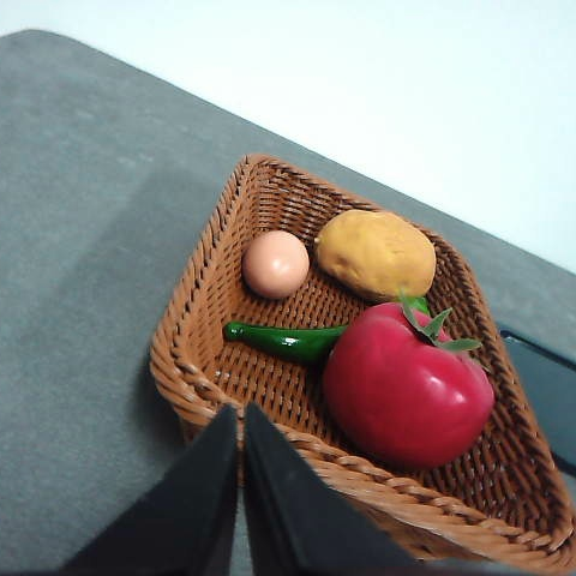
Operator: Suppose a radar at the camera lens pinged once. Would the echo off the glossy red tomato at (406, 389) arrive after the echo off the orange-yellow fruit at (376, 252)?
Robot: no
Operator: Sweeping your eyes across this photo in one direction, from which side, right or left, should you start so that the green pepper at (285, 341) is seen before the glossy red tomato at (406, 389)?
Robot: left
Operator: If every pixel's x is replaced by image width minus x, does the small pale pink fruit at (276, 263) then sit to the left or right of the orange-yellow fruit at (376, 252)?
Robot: right
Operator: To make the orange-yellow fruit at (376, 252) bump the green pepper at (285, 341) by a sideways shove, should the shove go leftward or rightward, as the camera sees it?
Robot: leftward
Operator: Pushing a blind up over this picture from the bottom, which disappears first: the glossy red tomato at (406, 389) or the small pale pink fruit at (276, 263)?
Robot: the glossy red tomato
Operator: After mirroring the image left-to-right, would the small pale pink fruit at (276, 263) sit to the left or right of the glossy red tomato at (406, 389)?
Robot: right
